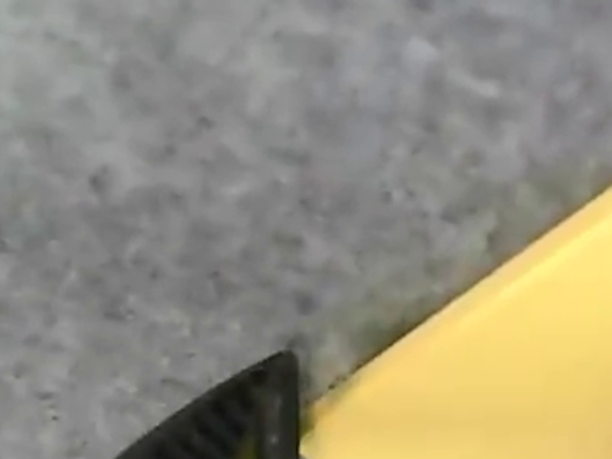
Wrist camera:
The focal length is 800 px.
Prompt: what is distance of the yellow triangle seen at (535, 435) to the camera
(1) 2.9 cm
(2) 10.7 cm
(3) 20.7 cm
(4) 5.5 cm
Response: (2) 10.7 cm

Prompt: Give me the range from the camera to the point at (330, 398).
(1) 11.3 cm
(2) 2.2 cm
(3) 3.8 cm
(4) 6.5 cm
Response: (1) 11.3 cm

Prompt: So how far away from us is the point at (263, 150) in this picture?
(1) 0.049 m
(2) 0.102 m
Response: (2) 0.102 m

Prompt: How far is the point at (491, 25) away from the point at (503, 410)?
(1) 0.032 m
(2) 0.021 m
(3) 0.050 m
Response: (3) 0.050 m

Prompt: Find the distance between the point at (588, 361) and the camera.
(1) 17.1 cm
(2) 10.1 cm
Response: (2) 10.1 cm

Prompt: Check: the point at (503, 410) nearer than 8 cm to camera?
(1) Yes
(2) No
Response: (2) No

